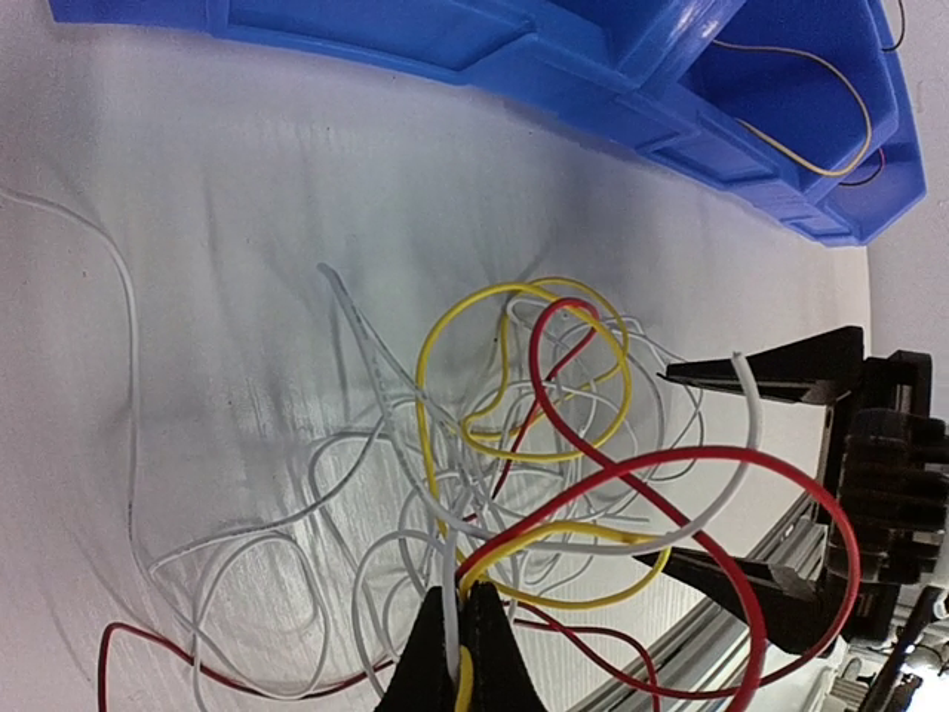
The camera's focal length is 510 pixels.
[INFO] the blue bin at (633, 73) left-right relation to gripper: Right
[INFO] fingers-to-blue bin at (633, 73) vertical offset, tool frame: Up by 10.5 cm
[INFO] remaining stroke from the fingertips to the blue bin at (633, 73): 8.0 cm
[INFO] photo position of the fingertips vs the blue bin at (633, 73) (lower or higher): Lower
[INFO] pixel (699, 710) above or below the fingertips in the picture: Below
